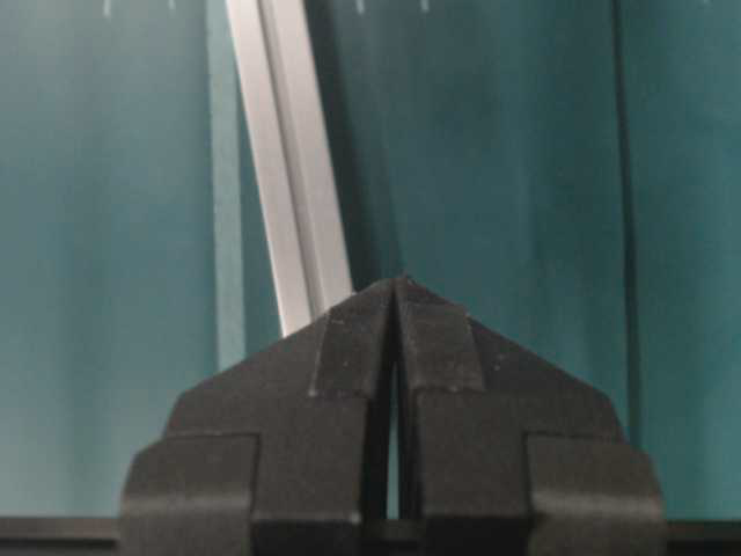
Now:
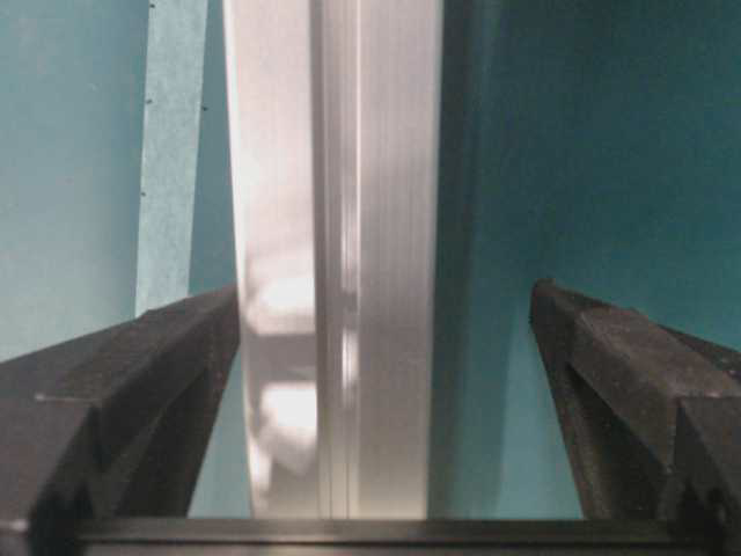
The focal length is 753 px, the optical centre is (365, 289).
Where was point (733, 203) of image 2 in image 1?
[486, 193]
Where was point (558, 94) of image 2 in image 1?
[390, 157]
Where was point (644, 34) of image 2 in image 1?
[421, 125]
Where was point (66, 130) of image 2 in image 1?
[166, 210]
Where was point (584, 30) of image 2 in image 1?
[394, 128]
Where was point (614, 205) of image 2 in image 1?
[429, 204]
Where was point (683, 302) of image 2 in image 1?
[477, 246]
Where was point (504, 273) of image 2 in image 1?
[384, 246]
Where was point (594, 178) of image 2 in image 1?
[416, 193]
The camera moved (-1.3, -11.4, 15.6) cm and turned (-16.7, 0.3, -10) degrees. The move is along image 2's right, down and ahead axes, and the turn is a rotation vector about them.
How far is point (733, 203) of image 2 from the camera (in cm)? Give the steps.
Match in image 1: (486, 193)
Lens distortion: small
Without the rotation = (486, 193) rotated by (16.7, -0.3, 10) degrees = (528, -19)
Disparity in y = -19 - 203 = -222 px
Pixels from centre = -19 - 289 = -308 px
Depth = (focal length * move down - pixels from centre * move ahead) / disparity = (753 * (-11.4) - (-308) * 15.6) / (-222) = (-8584.2 - (-4804.8)) / (-222) = -3779.4 / (-222) = 17.0 cm
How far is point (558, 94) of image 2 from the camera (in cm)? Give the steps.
Match in image 1: (390, 157)
Lens distortion: small
Without the rotation = (390, 157) rotated by (16.7, -0.3, 10) degrees = (434, -80)
Disparity in y = -80 - 94 = -174 px
Pixels from centre = -80 - 289 = -369 px
Depth = (focal length * move down - pixels from centre * move ahead) / disparity = (753 * (-11.4) - (-369) * 15.6) / (-174) = (-8584.2 - (-5756.4)) / (-174) = -2827.8 / (-174) = 16.3 cm
